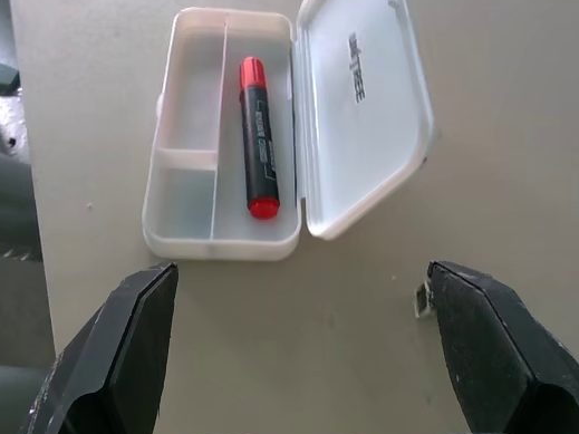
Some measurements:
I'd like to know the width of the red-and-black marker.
17 mm

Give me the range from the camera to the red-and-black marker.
269 mm

